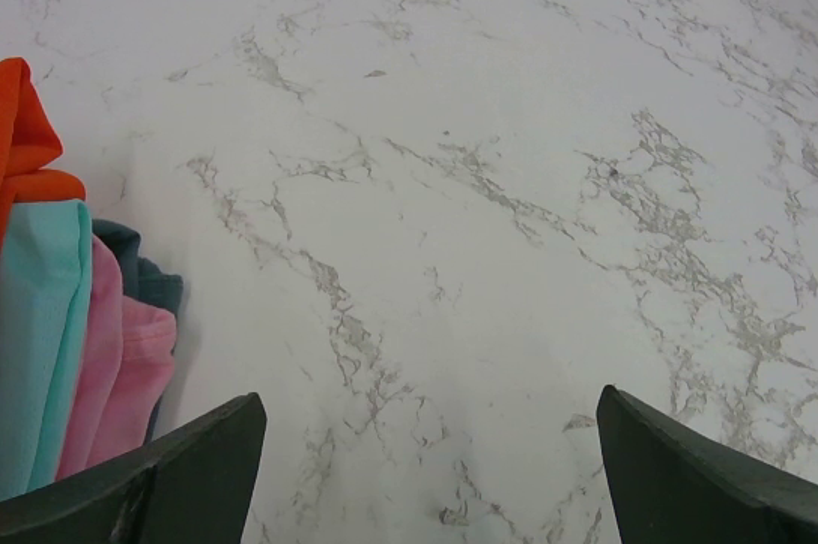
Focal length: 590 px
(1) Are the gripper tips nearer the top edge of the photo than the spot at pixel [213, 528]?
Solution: yes
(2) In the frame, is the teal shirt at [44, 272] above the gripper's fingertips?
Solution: yes
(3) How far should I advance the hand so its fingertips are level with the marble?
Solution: 6 inches
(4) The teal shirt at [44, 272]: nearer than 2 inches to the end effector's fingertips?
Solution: no
